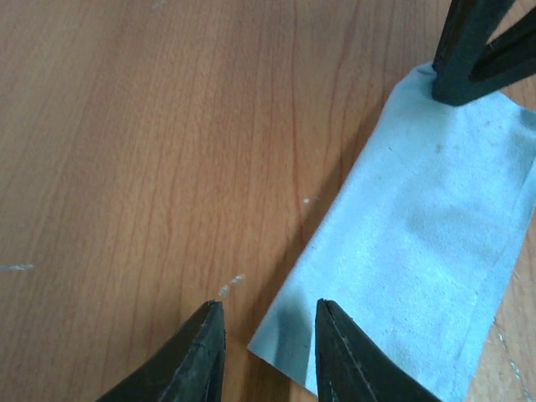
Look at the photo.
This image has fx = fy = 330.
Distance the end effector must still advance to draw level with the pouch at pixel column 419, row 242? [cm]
3.0 cm ahead.
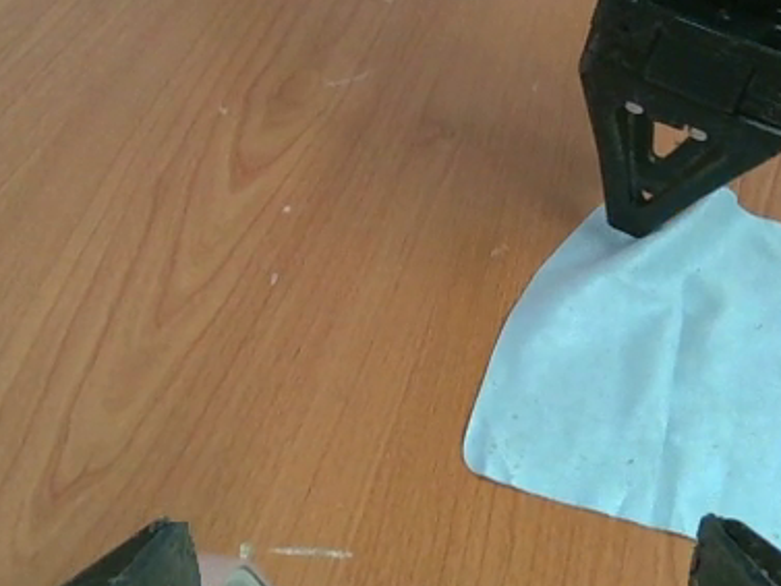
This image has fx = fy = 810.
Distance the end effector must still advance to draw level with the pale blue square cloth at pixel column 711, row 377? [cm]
16.7 cm ahead.
